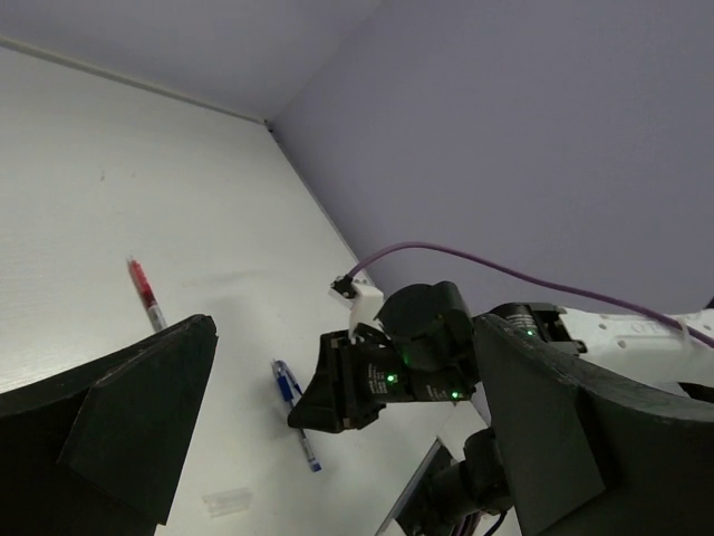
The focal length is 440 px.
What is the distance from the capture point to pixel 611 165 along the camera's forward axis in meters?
0.718

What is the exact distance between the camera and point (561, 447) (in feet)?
0.284

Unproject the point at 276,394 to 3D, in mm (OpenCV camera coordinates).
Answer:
(-97, 138, 502)

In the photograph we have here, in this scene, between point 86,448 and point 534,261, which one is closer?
point 86,448

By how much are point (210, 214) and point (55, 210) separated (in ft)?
0.673

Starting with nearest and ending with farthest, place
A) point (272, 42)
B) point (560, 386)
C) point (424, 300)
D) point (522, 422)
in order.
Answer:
point (560, 386) → point (522, 422) → point (424, 300) → point (272, 42)

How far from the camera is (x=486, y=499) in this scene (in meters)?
0.527

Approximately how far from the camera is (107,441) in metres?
0.088

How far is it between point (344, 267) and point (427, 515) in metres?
0.430

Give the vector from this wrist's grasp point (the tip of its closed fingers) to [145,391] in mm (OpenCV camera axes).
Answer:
(-45, 11, -47)

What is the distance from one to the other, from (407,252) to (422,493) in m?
0.453

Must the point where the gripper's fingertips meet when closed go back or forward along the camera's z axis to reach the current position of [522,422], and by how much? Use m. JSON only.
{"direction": "back", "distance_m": 0.042}

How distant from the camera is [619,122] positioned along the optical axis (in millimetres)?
707

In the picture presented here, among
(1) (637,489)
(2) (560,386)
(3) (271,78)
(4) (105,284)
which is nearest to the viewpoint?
(1) (637,489)

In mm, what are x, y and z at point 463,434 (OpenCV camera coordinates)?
(185, 287, 779)

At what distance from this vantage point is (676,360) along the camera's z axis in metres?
0.398

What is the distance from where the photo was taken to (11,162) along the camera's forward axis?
417 millimetres

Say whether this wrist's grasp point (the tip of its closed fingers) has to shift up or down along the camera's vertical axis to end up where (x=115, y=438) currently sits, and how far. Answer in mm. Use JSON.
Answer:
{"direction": "down", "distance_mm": 18}

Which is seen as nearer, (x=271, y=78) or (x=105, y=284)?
(x=105, y=284)

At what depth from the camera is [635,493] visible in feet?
0.212

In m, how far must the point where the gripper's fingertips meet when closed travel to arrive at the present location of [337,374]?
0.301

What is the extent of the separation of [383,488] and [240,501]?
0.705ft

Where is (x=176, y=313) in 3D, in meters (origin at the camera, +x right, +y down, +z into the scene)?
(-0.195, 0.041, 0.462)

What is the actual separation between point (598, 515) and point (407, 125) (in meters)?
0.860

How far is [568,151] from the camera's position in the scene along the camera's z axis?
2.442 feet

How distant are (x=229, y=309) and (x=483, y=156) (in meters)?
0.545

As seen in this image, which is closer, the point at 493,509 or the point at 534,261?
the point at 493,509
